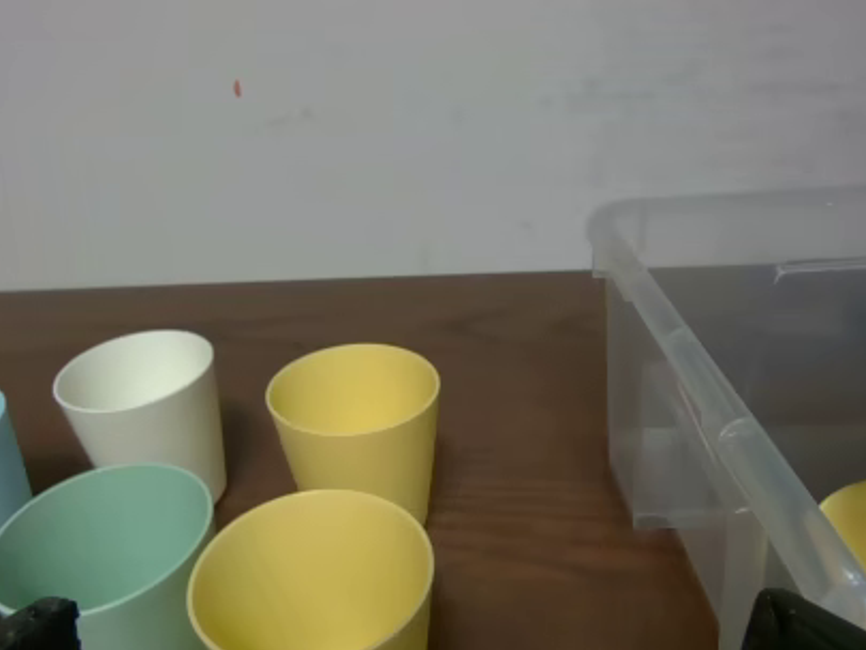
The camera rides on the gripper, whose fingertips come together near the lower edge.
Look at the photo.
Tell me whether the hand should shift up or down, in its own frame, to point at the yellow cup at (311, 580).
down

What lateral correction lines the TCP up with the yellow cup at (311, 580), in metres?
0.033 metres left

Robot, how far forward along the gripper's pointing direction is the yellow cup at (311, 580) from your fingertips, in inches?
around 5.3 inches

